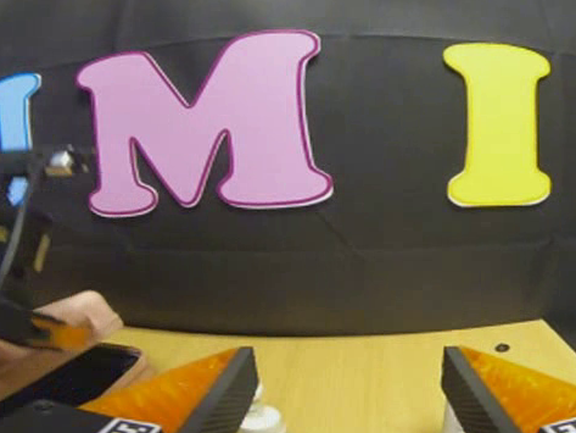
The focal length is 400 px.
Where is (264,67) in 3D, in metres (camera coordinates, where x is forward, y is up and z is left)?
(0.494, 0.230, 0.037)

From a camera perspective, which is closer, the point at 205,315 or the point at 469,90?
the point at 469,90

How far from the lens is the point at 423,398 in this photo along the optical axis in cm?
43.4

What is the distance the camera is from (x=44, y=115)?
1.794 feet

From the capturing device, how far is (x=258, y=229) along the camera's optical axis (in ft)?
1.78

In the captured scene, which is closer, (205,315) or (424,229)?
(424,229)

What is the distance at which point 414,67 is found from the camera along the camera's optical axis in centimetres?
47.0

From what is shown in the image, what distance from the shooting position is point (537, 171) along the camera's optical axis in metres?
0.47

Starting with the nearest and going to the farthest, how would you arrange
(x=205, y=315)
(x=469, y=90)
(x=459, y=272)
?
(x=469, y=90), (x=459, y=272), (x=205, y=315)

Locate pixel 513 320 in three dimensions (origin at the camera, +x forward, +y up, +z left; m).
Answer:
(0.547, -0.203, -0.373)

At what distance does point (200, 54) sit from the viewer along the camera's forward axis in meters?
0.50

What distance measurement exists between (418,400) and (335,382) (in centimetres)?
12.6

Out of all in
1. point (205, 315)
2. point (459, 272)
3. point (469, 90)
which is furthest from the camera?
point (205, 315)

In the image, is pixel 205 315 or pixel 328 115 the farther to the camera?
pixel 205 315

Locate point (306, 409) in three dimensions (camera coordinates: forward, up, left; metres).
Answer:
(0.454, -0.289, -0.015)

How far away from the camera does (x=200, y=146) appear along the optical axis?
20.58 inches

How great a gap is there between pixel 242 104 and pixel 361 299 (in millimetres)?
365

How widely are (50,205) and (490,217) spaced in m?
0.70

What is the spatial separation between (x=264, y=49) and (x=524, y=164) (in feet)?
1.36

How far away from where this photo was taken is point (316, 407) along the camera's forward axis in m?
0.45

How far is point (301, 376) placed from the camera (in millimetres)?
534

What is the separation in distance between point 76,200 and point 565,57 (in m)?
0.82

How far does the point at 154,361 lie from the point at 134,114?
1.505 feet
